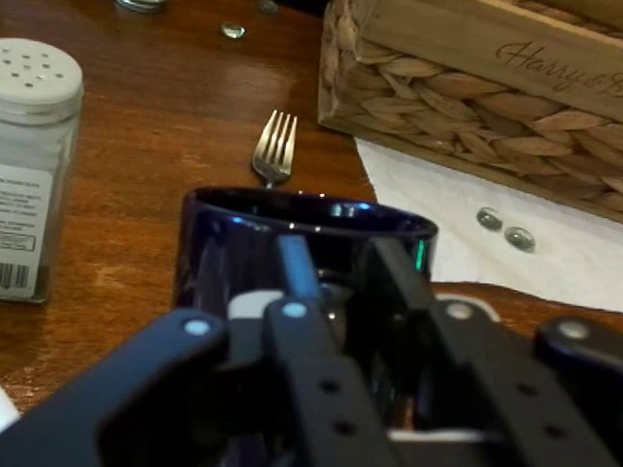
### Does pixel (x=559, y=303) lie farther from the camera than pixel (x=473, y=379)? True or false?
True.

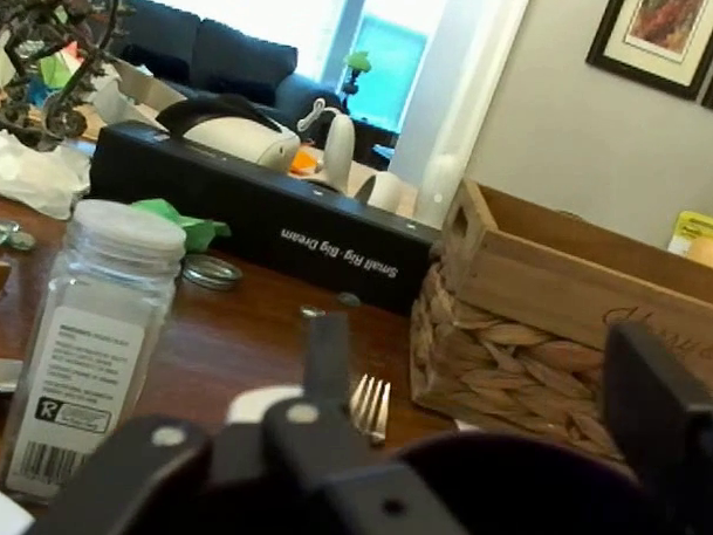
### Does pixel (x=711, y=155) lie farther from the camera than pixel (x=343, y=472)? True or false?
True.

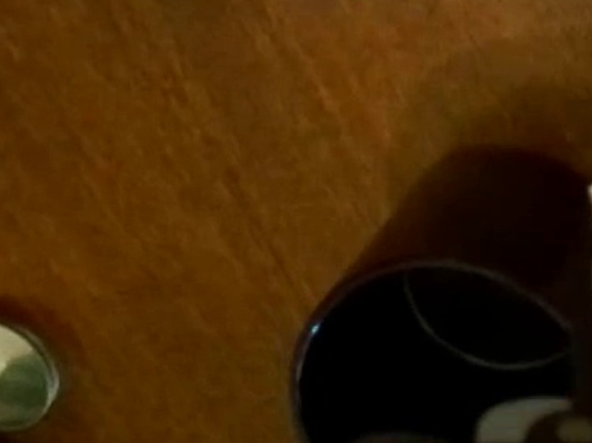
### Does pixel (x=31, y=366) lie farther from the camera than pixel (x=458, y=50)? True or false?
True.

